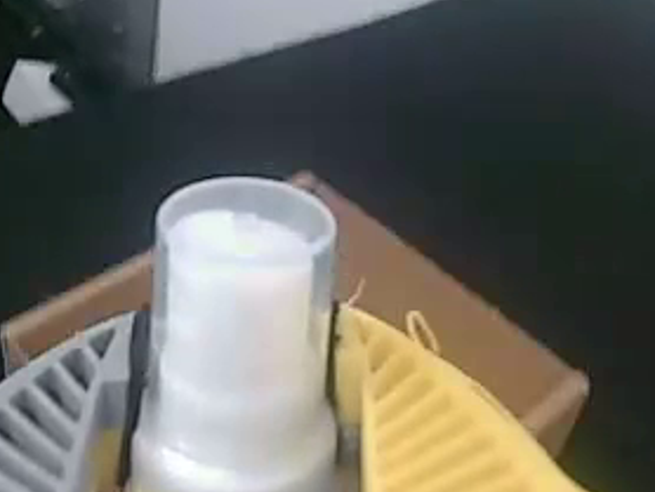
For the spot at (512, 20) versus the spot at (97, 109), closer to the camera is the spot at (97, 109).
Between the spot at (309, 17) and the spot at (111, 173), the nearer to the camera turns out to be the spot at (111, 173).
From the viewpoint of this photo, the spot at (557, 41) is 26.7 inches away.
The spot at (323, 175) is at a depth of 22.0 inches.
